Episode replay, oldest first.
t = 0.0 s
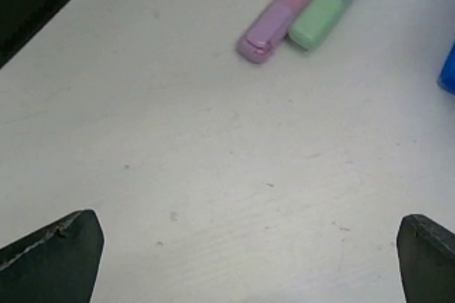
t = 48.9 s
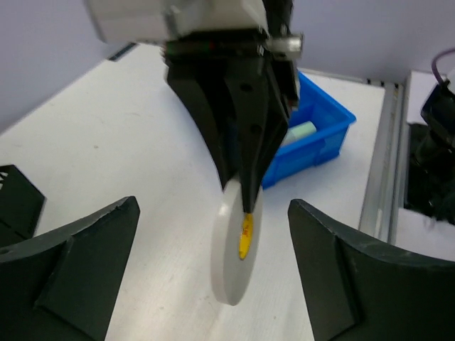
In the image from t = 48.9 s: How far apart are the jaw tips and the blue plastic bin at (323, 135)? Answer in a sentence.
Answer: The blue plastic bin at (323, 135) is 0.323 metres away.
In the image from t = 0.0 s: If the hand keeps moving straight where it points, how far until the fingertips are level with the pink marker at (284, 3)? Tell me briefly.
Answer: The pink marker at (284, 3): 0.257 metres.
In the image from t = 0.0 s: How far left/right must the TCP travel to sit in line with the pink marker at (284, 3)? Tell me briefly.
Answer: Should be 0.017 metres right.
